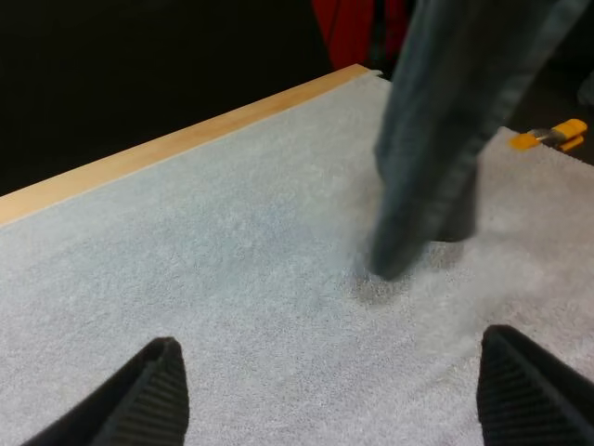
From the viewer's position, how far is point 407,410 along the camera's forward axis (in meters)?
0.44

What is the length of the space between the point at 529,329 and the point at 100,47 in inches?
28.33

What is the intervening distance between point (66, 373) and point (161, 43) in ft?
2.07

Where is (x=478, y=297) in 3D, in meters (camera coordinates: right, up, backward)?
(0.157, -0.060, -0.528)

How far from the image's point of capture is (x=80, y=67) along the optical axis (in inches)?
33.25

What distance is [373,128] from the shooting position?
77.3 centimetres

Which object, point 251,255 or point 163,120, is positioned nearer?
point 251,255

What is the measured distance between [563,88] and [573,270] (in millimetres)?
738

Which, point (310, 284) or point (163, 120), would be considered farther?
point (163, 120)

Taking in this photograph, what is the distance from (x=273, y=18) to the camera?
1078 millimetres

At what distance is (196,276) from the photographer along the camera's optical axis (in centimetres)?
55.4

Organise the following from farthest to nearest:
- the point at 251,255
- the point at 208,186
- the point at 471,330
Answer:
the point at 208,186, the point at 251,255, the point at 471,330

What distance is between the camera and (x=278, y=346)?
0.49 meters

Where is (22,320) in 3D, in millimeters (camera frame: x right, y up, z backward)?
(-258, -78, -514)

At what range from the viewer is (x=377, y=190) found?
66.3 cm

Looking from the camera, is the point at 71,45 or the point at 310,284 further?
the point at 71,45

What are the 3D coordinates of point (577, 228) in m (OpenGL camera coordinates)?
(0.284, 0.005, -0.603)

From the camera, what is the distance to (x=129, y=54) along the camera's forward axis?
899 millimetres

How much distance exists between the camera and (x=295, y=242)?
0.59 meters

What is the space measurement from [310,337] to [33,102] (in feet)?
1.90

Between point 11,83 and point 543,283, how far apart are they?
727mm

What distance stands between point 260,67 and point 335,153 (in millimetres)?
459

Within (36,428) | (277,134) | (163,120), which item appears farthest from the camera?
(163,120)
